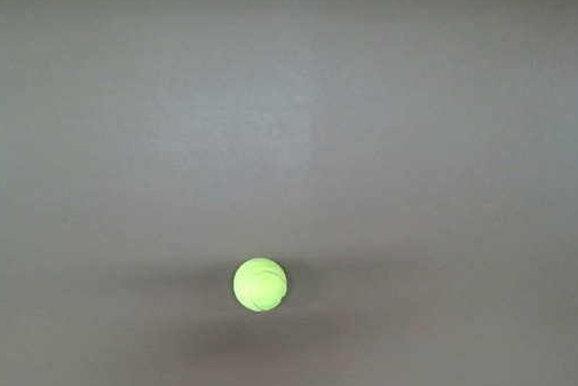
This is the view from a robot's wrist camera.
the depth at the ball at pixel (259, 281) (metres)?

0.531 metres or so.

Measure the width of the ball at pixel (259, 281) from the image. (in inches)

Looks like 2.5 inches.

